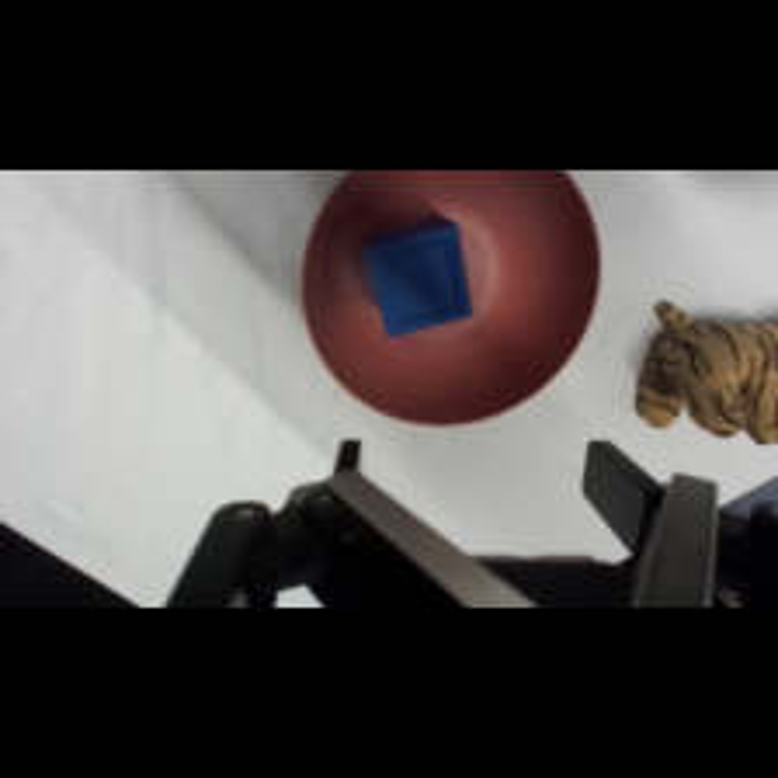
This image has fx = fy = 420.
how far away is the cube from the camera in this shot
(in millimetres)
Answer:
276 millimeters.
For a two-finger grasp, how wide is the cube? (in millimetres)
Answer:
61 millimeters.
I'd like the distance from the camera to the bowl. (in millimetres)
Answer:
296 millimeters.
